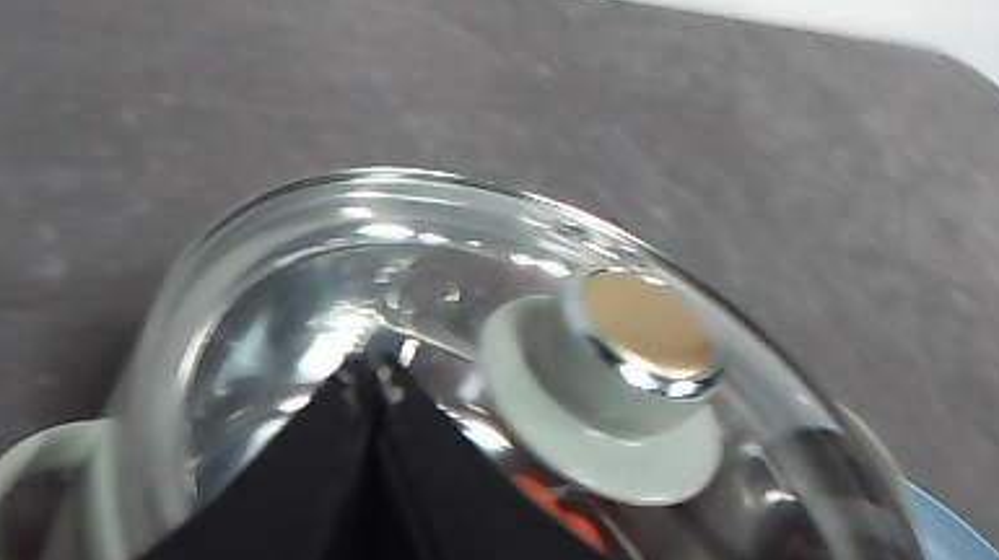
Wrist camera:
Would the gripper still be short of the knob at (624, 359) after advancing 80 mm in the direction it points?
yes

In which lateral direction, left or right, does the knob at (624, 359) sit relative to the gripper?
Hmm, right.

